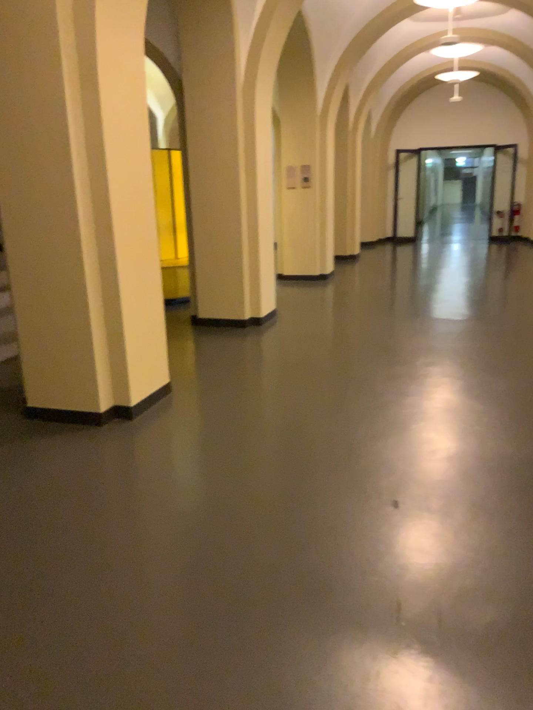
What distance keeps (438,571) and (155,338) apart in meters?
2.55

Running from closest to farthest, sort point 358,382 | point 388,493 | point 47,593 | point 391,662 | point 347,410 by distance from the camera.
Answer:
point 391,662 < point 47,593 < point 388,493 < point 347,410 < point 358,382

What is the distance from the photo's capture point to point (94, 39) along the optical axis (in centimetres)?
327

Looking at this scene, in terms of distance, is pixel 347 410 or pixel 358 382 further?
pixel 358 382

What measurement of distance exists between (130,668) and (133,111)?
9.62 feet

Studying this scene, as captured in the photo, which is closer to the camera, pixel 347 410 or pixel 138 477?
pixel 138 477

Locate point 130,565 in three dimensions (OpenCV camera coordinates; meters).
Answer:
(-0.52, 0.84, 2.28)

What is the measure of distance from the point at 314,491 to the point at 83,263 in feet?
6.07

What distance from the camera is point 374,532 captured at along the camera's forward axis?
247cm

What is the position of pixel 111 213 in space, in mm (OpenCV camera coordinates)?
(-912, -791, 3521)

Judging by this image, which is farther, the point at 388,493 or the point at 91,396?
the point at 91,396

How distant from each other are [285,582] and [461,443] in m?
1.56

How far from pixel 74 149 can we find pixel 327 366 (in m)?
2.44

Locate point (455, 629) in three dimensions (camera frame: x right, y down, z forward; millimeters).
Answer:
(611, 910, 1917)

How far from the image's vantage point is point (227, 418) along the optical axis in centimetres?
375

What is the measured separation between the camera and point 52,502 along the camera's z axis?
277cm

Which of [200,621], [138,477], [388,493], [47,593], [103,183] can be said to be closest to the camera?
[200,621]

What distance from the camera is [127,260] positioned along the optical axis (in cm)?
370

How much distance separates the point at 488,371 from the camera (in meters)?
4.43

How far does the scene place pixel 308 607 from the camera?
203 centimetres

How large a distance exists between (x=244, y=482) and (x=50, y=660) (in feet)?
4.11

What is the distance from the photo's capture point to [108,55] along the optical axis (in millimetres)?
3334

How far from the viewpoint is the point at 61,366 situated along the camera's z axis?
3.67 meters
